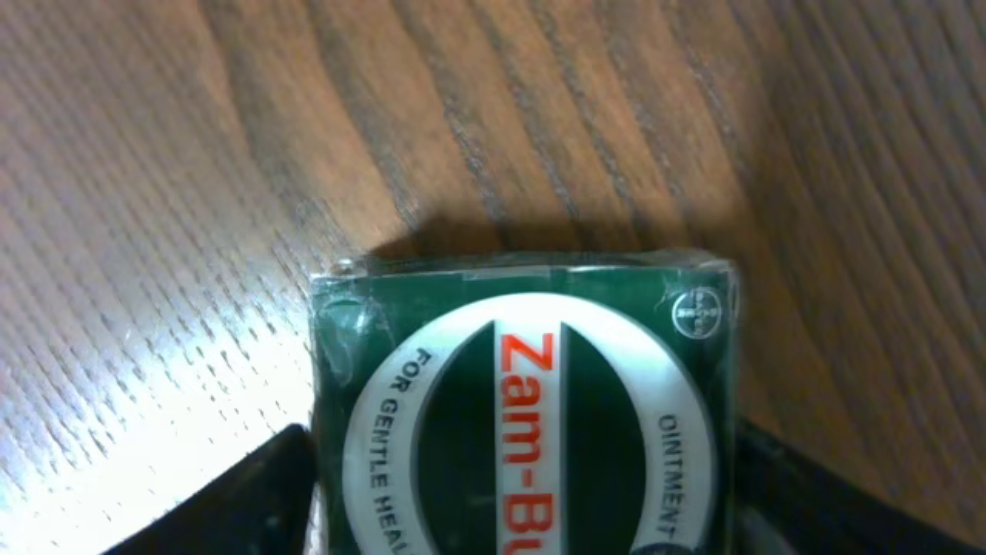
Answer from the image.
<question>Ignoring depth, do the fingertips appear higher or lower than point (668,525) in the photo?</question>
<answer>higher</answer>
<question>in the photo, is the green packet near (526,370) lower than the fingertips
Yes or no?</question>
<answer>no</answer>
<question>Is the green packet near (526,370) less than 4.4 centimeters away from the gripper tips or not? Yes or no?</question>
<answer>yes</answer>
